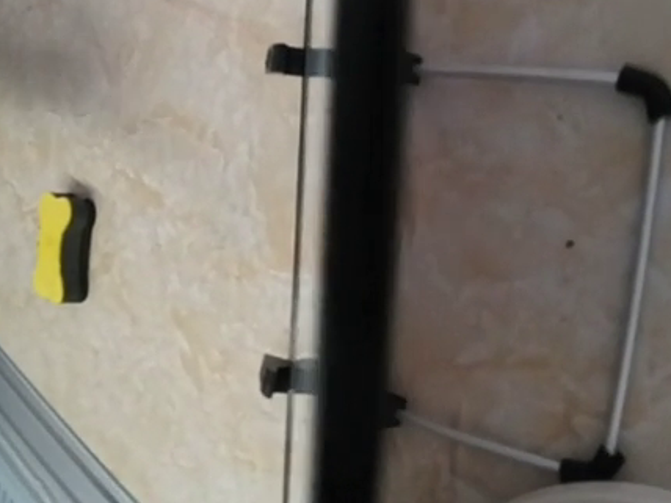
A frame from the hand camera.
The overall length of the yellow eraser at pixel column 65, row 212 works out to 3 inches.
